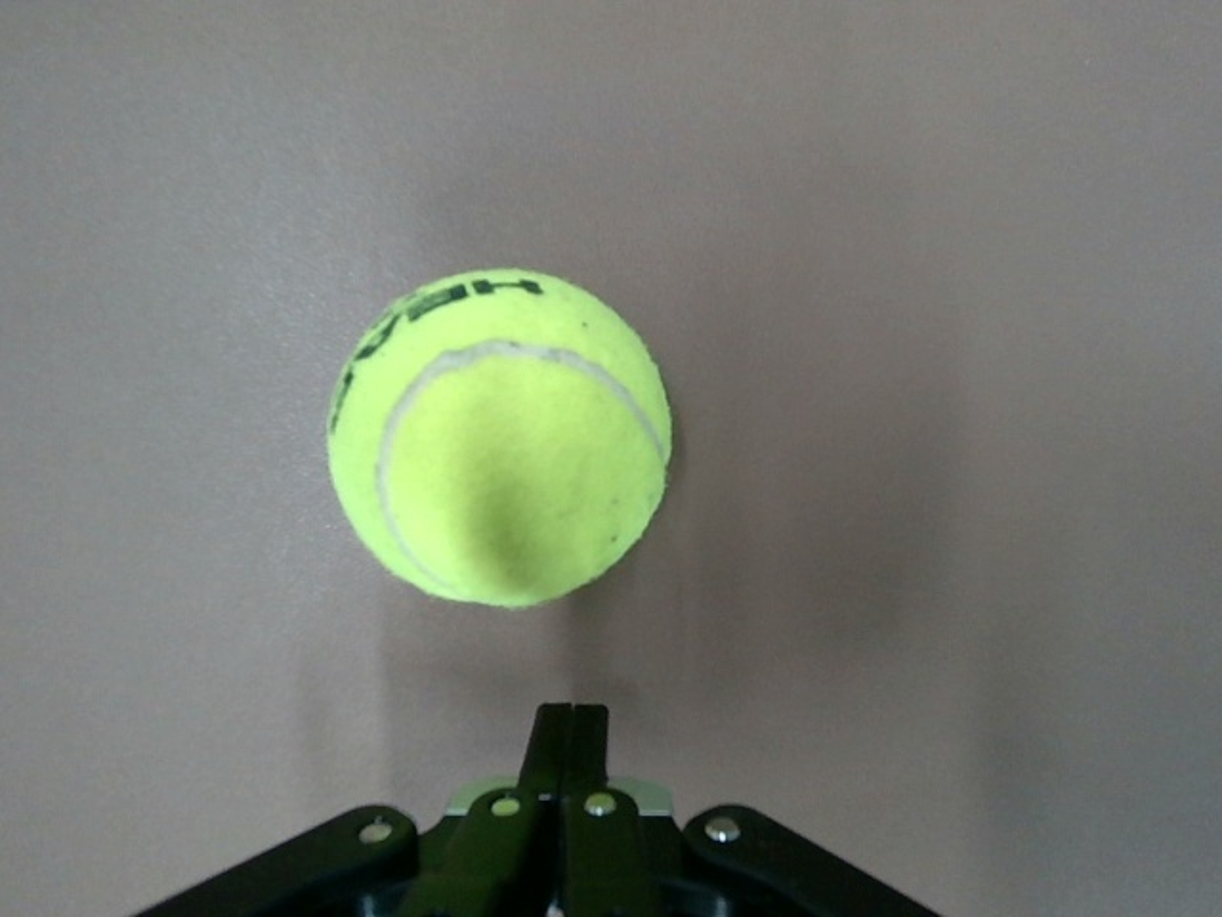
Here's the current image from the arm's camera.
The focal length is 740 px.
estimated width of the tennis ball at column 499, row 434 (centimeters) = 6.4
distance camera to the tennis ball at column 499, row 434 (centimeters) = 12.5
